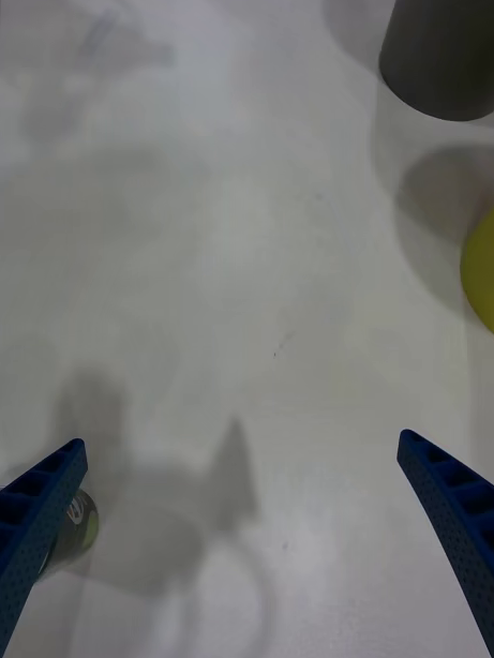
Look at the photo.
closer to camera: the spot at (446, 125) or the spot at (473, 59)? the spot at (473, 59)
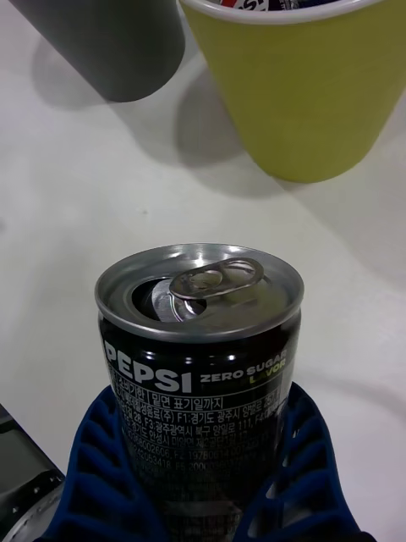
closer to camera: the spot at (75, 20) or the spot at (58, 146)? the spot at (75, 20)
